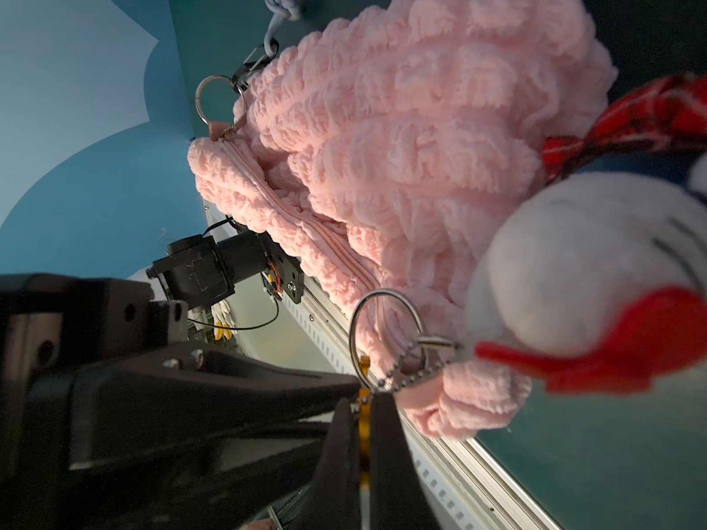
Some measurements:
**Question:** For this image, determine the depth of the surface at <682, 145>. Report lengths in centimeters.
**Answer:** 7.5 centimeters

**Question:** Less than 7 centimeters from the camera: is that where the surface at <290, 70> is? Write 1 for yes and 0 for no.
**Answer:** 0

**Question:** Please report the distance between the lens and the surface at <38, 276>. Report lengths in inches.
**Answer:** 3.9 inches

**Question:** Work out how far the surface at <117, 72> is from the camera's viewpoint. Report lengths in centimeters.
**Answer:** 47.6 centimeters

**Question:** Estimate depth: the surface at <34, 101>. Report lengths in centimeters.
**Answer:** 44.2 centimeters

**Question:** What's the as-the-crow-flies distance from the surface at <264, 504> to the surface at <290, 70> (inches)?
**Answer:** 7.0 inches

